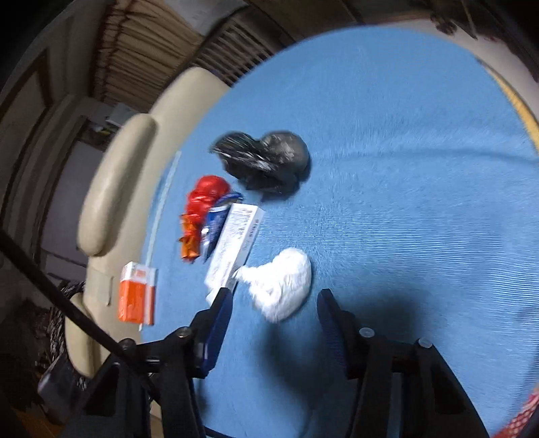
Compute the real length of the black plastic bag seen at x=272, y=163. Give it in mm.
Somewhere around 85 millimetres.
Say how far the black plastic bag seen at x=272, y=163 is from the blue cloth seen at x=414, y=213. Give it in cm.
They're about 13.0 centimetres apart.
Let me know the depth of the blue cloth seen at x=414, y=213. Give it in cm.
Estimated at 12.2 centimetres.
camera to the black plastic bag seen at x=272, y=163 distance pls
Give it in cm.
Roughly 18.5 centimetres from the viewpoint.
